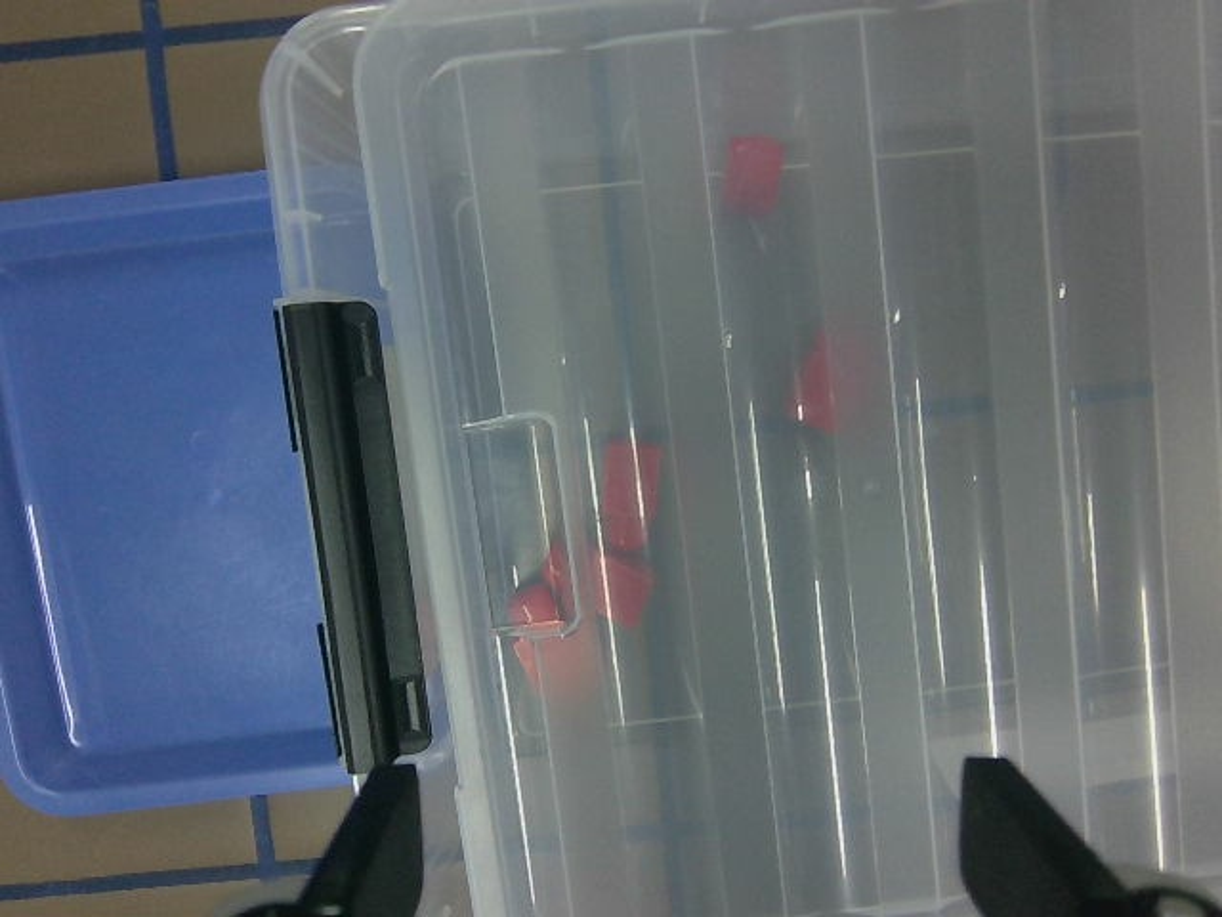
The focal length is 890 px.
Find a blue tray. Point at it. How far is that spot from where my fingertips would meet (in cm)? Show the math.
Where the fingertips would meet: at (684, 779), depth ≈ 16.0 cm
Blue tray: at (163, 682), depth ≈ 50.2 cm
Forward = object depth - fingertip depth = 50.2 - 16.0 = 34.2 cm
Right of the fingertips ≈ -27.0 cm
Down from the fingertips ≈ 6.8 cm
Total distance = sqrt(forward^2 + right^2 + down^2) = sqrt(34.2^2 + (-27.0)^2 + 6.8^2) = 44.1 cm
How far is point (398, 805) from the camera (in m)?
0.13
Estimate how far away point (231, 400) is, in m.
0.49
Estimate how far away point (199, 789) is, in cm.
48.6
